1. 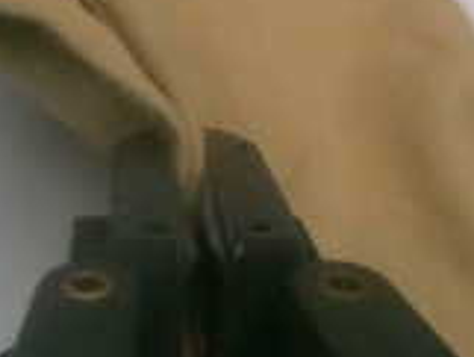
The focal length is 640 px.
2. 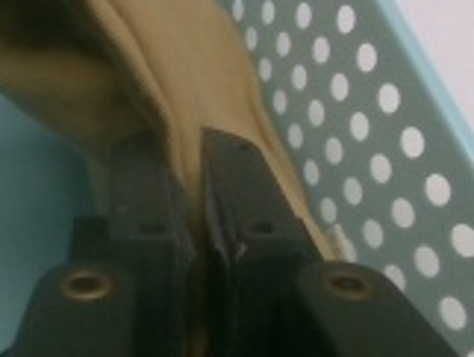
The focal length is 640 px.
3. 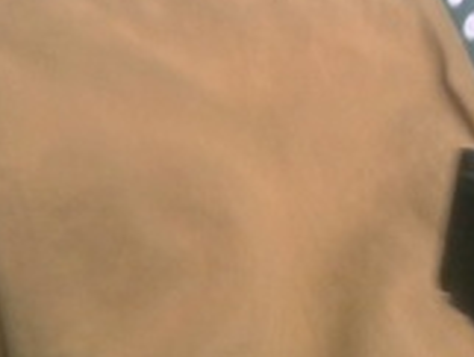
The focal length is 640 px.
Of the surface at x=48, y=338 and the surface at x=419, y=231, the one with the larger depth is the surface at x=419, y=231.
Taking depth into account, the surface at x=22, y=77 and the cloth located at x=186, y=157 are 5.0 cm apart.
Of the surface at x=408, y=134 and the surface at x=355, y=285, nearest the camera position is the surface at x=355, y=285.
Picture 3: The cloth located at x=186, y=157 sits 17.4 cm from the camera.
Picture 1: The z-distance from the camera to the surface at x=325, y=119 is 18.4 cm.
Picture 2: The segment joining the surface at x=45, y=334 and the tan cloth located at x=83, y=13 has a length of 5.6 cm.
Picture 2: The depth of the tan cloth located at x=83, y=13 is 9.9 cm.
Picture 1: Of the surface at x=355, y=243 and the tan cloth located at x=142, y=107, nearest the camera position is the tan cloth located at x=142, y=107.
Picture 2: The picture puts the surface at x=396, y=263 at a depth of 20.6 cm.
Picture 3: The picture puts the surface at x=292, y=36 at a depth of 21.0 cm.
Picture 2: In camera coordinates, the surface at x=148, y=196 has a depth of 8.9 cm.
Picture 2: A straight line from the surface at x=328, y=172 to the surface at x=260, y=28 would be 6.3 cm long.
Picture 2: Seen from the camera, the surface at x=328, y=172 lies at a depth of 22.7 cm.
